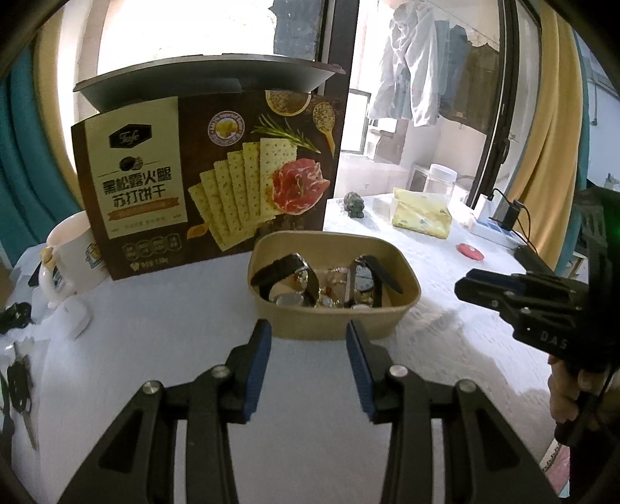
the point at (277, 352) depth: 211mm.
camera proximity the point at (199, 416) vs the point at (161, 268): The point at (199, 416).
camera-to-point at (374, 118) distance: 1362mm.
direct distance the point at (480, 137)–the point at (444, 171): 1578mm.
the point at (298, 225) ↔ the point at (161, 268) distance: 202mm.
